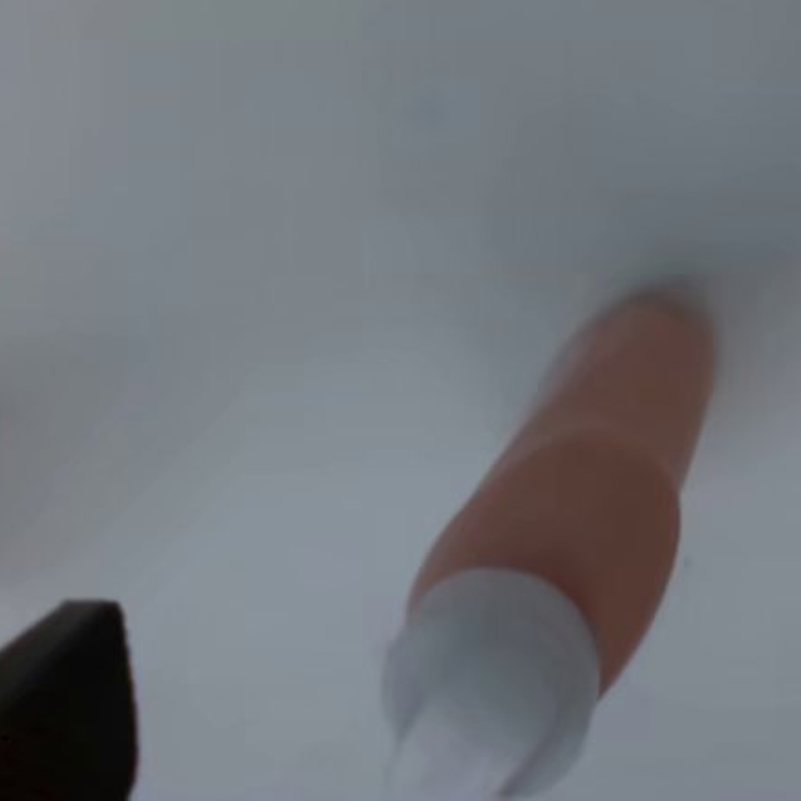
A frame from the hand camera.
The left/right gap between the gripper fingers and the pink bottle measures 0.6 centimeters right.
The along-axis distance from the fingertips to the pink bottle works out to 2.8 centimeters.
